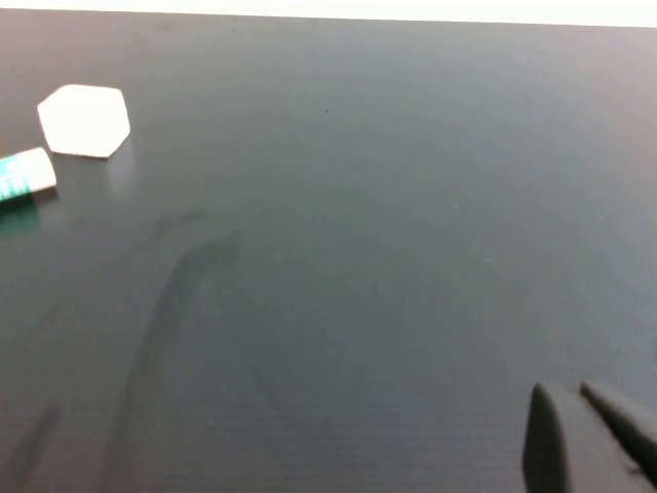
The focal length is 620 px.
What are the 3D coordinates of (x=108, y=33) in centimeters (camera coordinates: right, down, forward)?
(-13.7, -14.2, 40.4)

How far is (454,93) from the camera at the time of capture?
362 mm

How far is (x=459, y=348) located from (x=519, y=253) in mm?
62

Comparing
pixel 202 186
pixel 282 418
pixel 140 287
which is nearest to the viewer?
pixel 282 418

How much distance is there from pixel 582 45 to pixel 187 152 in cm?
28.6

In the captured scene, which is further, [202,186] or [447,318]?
[202,186]

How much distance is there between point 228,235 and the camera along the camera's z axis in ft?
0.847

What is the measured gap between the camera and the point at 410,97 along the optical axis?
1.173ft

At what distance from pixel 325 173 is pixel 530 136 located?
0.381ft

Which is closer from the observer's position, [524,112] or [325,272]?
[325,272]

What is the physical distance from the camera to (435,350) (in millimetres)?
217

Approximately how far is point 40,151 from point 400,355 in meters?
0.186

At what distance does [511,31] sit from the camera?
438 mm

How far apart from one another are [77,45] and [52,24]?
4.1 centimetres

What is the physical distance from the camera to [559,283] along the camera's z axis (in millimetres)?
246

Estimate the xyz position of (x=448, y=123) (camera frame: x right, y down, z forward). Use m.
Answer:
(0.069, -0.070, 0.337)

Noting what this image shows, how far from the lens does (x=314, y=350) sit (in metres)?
0.215

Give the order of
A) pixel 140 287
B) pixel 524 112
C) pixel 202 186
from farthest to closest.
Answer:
pixel 524 112
pixel 202 186
pixel 140 287

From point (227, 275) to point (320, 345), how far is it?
0.049m

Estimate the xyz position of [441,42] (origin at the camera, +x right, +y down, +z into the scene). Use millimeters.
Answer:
(81, -141, 418)

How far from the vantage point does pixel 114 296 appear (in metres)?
0.229

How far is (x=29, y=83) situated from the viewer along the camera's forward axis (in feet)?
1.140

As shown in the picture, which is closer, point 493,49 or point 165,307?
point 165,307
